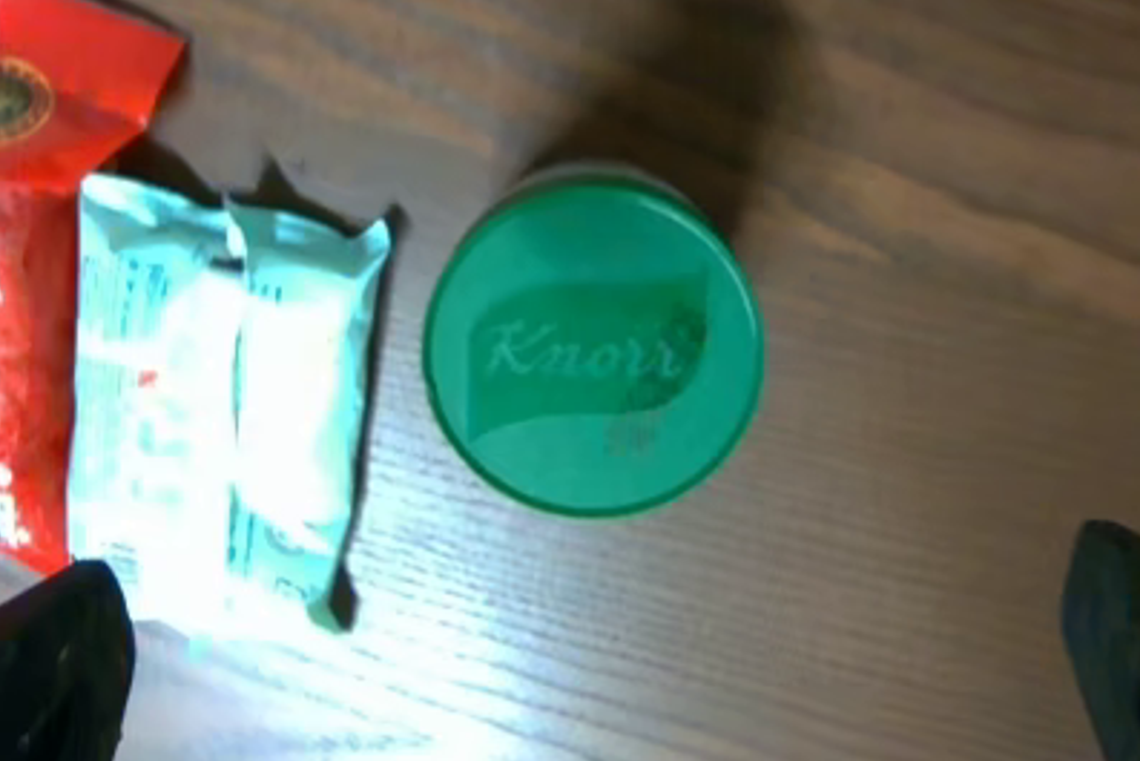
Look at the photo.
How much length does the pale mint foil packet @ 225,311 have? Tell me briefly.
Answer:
Somewhere around 12.2 centimetres.
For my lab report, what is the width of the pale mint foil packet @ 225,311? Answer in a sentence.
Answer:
I'd say 7.2 centimetres.
